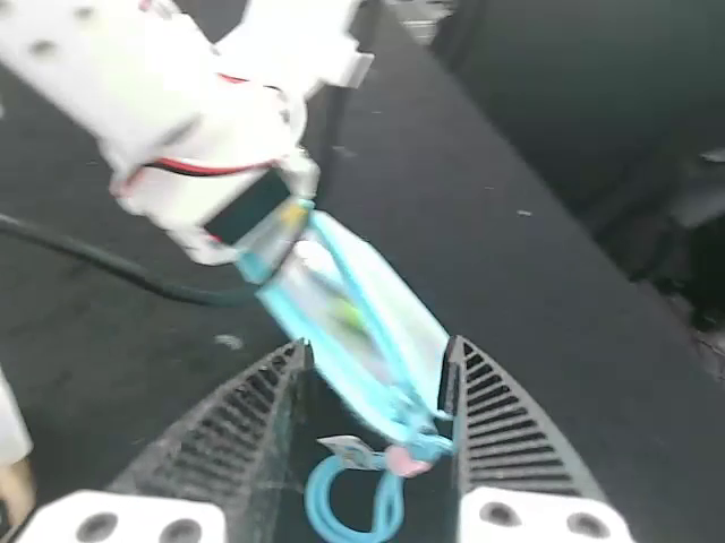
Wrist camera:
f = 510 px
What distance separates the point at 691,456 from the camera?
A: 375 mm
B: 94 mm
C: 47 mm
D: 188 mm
A

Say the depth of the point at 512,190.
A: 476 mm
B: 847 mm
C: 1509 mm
A

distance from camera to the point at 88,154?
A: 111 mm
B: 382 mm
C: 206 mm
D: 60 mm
B

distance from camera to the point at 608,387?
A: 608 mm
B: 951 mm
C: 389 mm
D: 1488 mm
C

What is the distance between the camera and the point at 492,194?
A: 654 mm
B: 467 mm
B

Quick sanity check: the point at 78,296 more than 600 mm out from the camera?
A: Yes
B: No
B

